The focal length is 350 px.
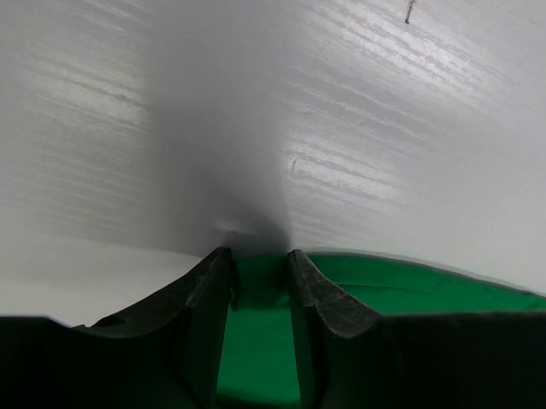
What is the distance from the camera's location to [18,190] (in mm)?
117

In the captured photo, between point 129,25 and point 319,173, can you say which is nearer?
point 129,25

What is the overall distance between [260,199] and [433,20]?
0.262 feet

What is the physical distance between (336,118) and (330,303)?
0.06 m

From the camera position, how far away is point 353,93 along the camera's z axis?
0.12 m

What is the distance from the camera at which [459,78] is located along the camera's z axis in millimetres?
117

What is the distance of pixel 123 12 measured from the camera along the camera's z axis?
0.305ft

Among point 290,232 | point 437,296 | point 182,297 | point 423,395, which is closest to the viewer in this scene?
point 423,395

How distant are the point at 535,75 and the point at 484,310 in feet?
0.41

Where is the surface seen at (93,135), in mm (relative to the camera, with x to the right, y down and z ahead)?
(-56, -22, 111)

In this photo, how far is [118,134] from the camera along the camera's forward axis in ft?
0.36

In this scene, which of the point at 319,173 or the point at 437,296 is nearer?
the point at 319,173

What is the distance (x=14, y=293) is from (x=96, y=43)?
0.363ft

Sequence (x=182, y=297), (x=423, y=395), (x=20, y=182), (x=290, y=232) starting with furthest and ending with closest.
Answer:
(x=290, y=232) → (x=20, y=182) → (x=182, y=297) → (x=423, y=395)

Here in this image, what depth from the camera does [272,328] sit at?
0.17 meters

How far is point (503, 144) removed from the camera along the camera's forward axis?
135mm

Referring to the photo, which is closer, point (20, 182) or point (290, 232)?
point (20, 182)

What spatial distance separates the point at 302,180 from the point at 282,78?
38 mm

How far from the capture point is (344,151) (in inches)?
5.00

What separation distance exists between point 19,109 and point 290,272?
9.8 cm

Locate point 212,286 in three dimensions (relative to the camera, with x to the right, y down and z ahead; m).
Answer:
(-0.018, 0.025, 0.107)

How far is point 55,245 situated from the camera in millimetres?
132

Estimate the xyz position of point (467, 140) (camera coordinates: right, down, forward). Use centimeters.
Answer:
(7.3, -2.4, 13.2)
